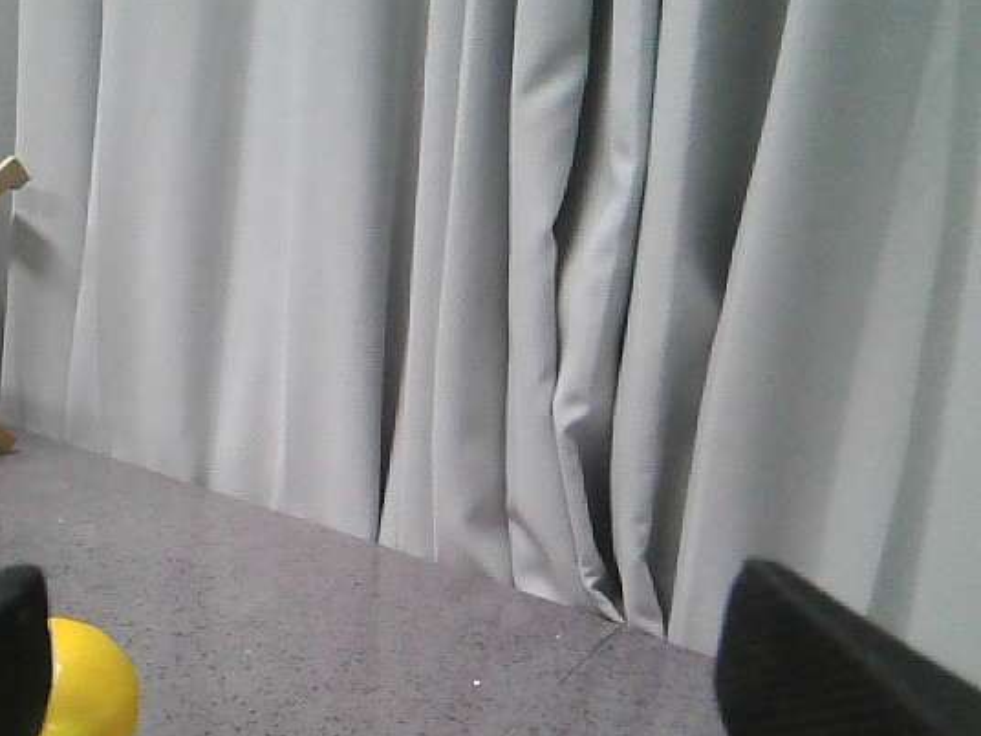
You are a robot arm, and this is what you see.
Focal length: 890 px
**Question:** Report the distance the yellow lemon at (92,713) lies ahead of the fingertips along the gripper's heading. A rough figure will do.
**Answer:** That'd be 160 mm.

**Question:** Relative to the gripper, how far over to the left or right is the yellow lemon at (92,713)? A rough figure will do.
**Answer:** Roughly 107 mm left for the yellow lemon at (92,713).

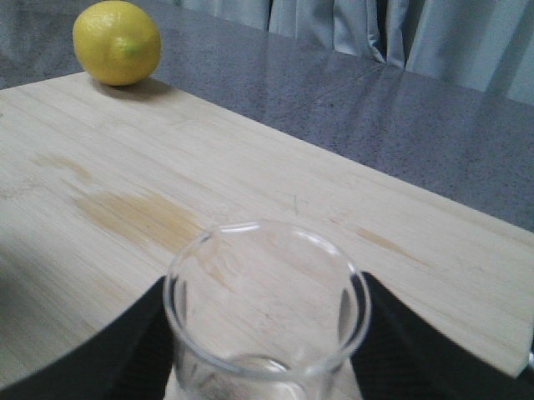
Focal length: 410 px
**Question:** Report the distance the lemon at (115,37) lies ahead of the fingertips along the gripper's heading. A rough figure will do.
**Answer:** That'd be 221 mm.

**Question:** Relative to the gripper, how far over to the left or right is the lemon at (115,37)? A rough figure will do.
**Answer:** Roughly 109 mm left for the lemon at (115,37).

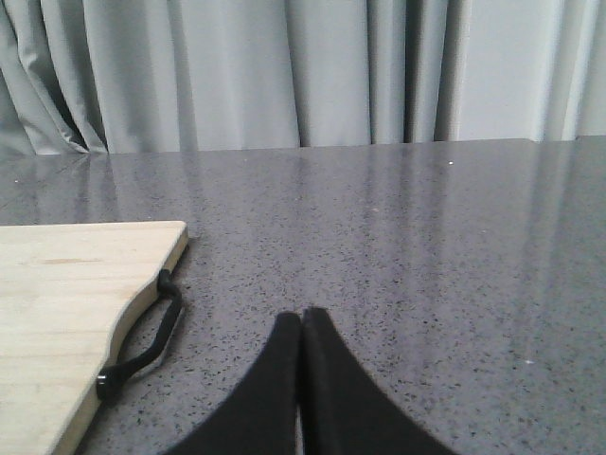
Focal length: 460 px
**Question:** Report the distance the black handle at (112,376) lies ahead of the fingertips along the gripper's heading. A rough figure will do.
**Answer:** That'd be 90 mm.

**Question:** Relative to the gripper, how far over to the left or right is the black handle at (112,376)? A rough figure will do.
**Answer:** Roughly 95 mm left for the black handle at (112,376).

